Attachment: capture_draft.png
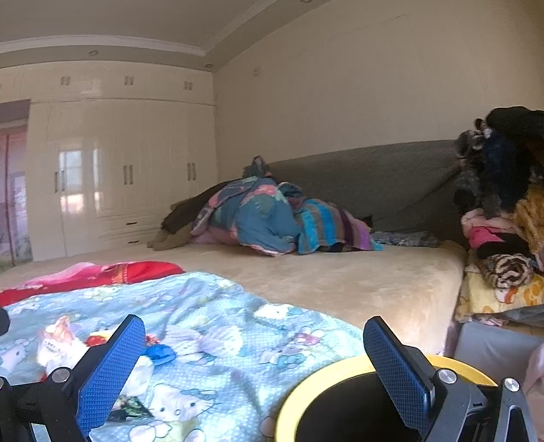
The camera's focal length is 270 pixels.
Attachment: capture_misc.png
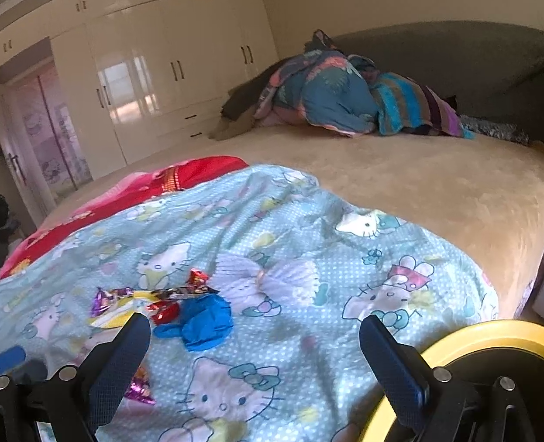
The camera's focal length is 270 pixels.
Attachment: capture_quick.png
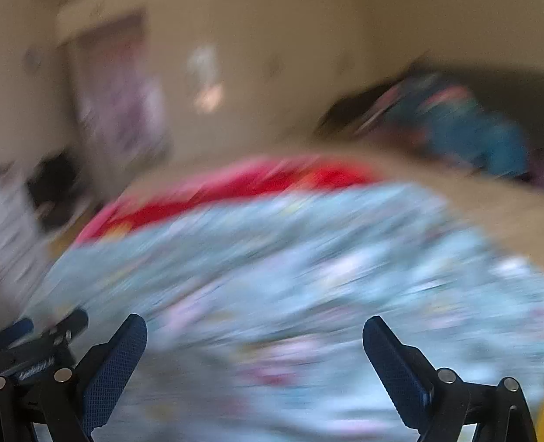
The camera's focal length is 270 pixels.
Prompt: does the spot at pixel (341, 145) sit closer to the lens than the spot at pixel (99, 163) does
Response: Yes.

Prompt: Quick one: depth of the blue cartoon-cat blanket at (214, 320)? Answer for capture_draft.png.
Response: 0.481 m.

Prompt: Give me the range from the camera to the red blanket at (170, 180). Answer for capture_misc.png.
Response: 0.732 m.

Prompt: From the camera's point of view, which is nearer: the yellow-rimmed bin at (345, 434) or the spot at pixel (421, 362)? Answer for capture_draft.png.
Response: The spot at pixel (421, 362).

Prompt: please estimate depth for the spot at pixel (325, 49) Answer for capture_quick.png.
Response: 2.468 m.

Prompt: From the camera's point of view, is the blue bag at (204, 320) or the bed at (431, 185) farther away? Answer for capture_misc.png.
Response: The bed.

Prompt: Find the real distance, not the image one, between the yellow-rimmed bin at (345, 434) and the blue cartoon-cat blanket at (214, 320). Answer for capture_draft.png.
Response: 0.333 m.

